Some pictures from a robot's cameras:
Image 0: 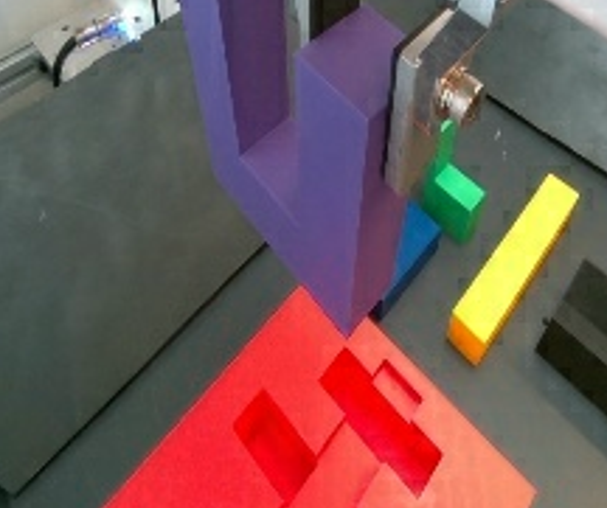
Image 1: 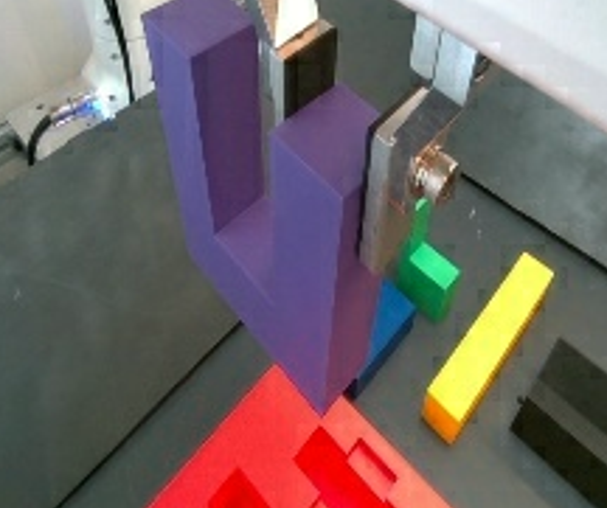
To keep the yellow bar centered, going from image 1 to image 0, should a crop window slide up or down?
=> Up
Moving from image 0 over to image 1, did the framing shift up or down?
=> Up
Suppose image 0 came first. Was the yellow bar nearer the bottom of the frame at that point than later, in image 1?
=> No
